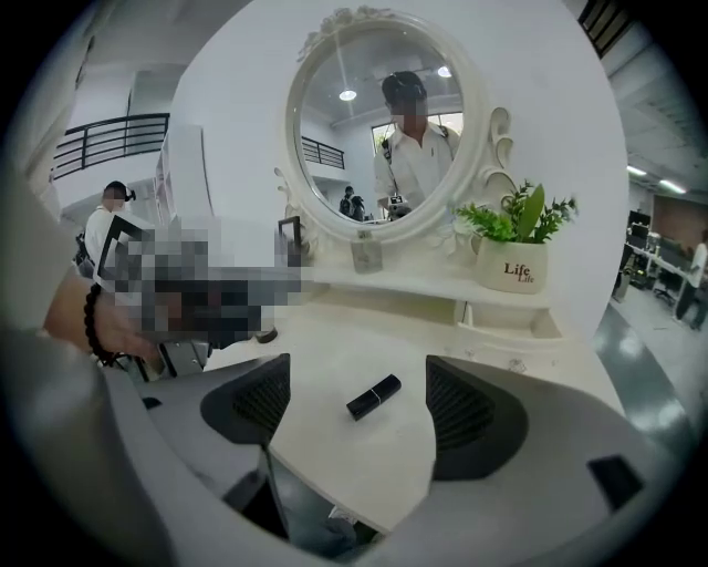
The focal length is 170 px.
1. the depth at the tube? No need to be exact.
Approximately 187mm.
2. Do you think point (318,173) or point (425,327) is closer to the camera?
The nearer one is point (425,327).
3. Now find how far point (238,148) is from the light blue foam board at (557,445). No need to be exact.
I don't see the light blue foam board anywhere in the frame.
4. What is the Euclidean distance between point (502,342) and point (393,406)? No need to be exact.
161mm
